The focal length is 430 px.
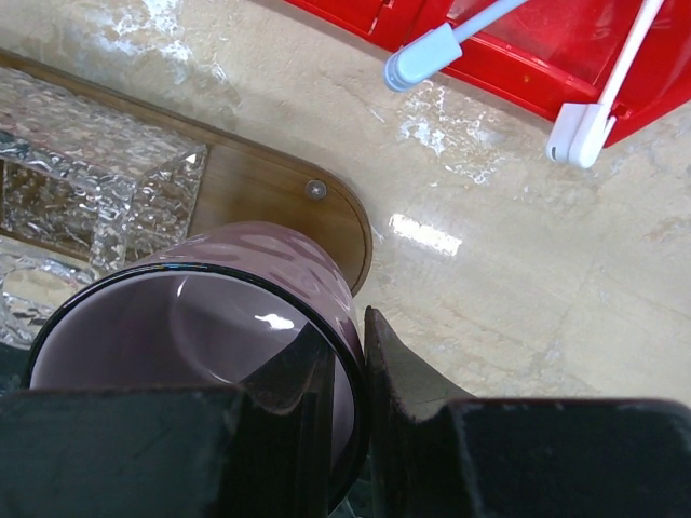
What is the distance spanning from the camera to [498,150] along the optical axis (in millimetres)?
251

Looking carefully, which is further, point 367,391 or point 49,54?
point 49,54

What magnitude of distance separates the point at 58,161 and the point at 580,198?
0.270 m

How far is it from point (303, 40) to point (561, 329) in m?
0.254

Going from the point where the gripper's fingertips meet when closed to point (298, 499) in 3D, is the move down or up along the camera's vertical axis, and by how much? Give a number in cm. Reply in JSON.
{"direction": "down", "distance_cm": 1.9}

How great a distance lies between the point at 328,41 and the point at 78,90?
13.0 centimetres

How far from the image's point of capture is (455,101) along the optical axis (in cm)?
24.1

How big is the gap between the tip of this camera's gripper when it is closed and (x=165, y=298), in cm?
6.6

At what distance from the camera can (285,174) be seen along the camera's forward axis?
0.761 ft

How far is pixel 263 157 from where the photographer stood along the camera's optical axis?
0.755ft

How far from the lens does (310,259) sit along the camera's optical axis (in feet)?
0.507

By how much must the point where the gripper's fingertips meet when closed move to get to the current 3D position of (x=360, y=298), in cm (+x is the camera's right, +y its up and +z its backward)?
(0.6, -0.5, -14.2)

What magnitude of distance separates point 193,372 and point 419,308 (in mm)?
173

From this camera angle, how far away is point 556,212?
0.266 metres

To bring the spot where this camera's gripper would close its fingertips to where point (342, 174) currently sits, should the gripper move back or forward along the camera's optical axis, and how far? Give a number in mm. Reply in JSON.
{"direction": "forward", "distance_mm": 108}

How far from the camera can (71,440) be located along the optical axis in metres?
0.031

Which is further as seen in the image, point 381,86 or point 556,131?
point 381,86

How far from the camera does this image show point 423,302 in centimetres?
29.3

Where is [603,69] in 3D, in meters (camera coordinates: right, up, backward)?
(0.136, 0.107, -0.229)

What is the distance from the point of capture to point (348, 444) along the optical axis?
0.118m

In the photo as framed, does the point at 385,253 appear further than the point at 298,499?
Yes

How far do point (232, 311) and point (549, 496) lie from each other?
14.7 centimetres

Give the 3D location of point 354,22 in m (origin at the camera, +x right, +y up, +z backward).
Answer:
(0.000, 0.113, -0.195)

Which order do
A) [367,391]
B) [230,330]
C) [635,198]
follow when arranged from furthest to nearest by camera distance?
1. [635,198]
2. [230,330]
3. [367,391]

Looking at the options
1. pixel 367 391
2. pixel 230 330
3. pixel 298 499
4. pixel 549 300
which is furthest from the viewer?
pixel 549 300

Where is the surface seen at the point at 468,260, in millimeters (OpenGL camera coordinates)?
(75, 3, -281)

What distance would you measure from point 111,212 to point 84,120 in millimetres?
54
